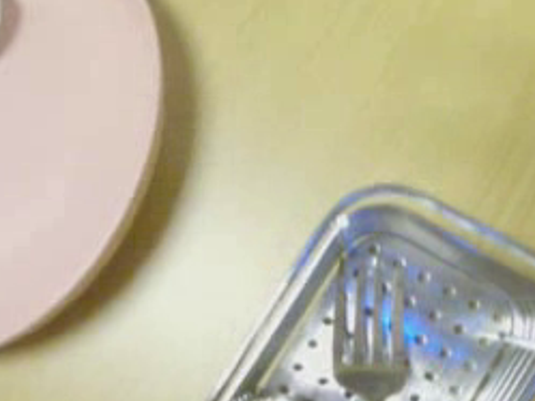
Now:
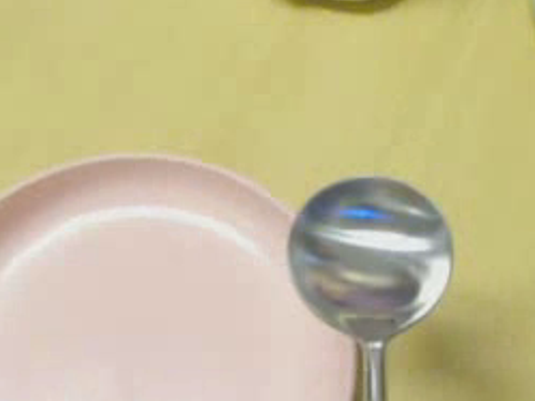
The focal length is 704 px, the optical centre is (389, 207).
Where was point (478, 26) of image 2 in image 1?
out of view
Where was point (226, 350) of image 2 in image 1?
[55, 127]
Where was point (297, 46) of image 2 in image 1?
out of view
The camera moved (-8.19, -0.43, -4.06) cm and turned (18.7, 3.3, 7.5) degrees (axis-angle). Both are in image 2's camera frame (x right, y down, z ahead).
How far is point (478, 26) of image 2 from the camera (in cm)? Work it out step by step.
Same point in image 1: out of view, so can't triangulate
Depth by eye ≈ 41.5 cm
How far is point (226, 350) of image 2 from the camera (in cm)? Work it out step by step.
Same point in image 1: (55, 127)
Lens distortion: too large to triangulate
Depth by eye ≈ 29.7 cm
